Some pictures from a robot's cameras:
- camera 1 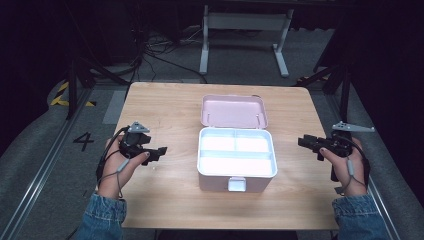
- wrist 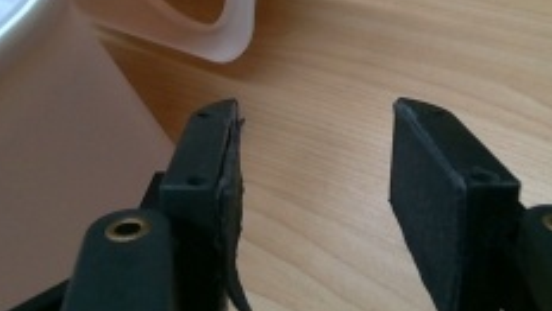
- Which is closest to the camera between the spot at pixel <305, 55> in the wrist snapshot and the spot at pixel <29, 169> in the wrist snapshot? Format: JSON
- {"estimate": "spot at pixel <29, 169> in the wrist snapshot"}
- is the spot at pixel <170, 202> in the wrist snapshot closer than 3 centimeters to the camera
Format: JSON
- {"estimate": false}
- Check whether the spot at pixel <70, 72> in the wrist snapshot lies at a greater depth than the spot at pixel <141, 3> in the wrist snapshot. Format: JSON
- {"estimate": false}
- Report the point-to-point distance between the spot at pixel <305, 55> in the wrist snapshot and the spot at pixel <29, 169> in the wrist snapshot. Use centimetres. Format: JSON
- {"estimate_cm": 16.4}
